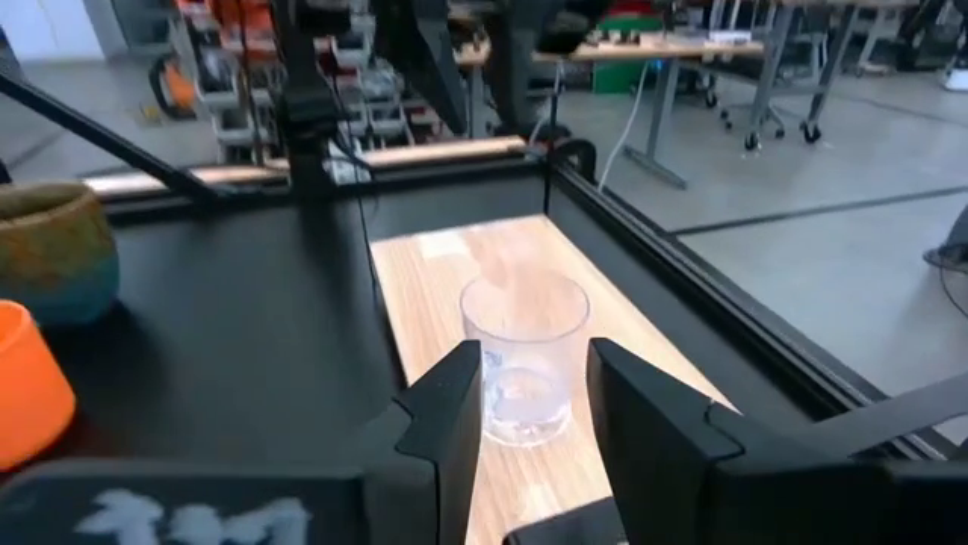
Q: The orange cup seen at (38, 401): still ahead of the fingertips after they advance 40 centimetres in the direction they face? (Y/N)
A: N
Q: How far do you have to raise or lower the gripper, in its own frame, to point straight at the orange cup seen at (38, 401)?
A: down 13.9 centimetres
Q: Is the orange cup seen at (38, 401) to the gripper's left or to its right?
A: left
